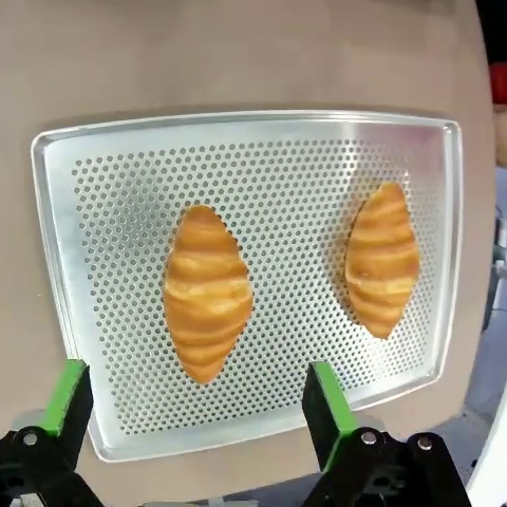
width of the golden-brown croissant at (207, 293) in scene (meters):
0.068
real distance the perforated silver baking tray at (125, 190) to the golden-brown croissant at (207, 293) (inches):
4.0
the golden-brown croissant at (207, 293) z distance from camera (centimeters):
27.4
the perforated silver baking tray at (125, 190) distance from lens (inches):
11.4
